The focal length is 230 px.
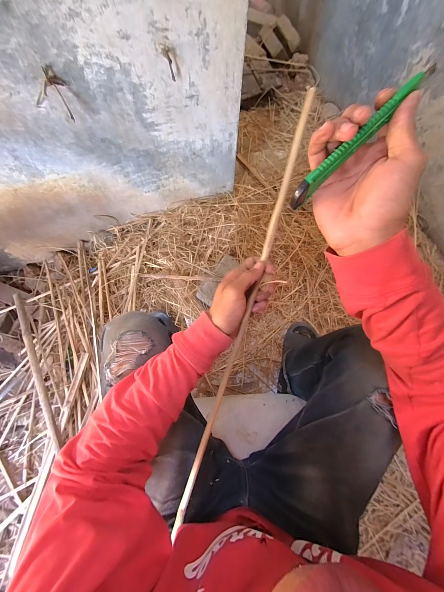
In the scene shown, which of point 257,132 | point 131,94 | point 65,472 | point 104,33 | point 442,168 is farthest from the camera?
point 257,132

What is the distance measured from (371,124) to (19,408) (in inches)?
45.26

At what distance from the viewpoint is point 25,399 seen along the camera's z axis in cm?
79.5

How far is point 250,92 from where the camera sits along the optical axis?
45.54 inches

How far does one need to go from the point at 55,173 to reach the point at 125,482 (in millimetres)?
767

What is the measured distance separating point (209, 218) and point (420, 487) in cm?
92.9

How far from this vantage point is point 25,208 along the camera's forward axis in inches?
27.50

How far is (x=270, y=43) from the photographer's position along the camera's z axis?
4.109ft

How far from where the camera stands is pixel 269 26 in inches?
49.76

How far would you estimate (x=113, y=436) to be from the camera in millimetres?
283

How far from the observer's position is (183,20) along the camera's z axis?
46.2 centimetres

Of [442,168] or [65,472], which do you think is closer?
[65,472]

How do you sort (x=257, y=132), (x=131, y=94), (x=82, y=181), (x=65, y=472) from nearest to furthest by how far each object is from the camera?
(x=65, y=472), (x=131, y=94), (x=82, y=181), (x=257, y=132)

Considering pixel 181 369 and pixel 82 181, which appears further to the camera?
pixel 82 181

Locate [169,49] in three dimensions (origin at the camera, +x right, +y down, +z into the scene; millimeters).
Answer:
(-114, -530, 493)

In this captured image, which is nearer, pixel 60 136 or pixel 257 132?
pixel 60 136

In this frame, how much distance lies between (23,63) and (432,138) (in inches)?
48.71

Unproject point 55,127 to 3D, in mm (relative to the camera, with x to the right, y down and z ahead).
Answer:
(-398, -403, 547)

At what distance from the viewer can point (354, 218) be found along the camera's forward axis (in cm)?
21.6

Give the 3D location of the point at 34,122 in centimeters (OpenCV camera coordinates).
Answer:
(-43.0, -39.6, 52.3)

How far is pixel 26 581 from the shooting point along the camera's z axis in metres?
0.199

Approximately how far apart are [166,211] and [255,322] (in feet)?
1.891

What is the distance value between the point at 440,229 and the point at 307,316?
648 millimetres
